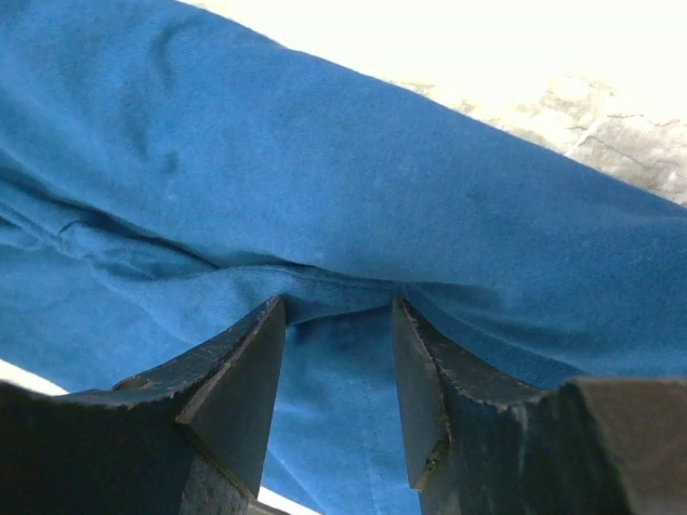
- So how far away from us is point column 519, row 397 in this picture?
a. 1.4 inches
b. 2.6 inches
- b
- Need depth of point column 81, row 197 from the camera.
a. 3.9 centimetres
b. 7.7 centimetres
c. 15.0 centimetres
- c
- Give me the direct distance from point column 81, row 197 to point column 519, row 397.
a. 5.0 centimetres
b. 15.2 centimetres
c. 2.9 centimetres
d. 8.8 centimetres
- b
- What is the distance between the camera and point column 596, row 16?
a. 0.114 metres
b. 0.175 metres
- a
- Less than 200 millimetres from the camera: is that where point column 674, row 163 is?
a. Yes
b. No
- a
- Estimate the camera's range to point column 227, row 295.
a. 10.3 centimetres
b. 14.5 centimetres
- b
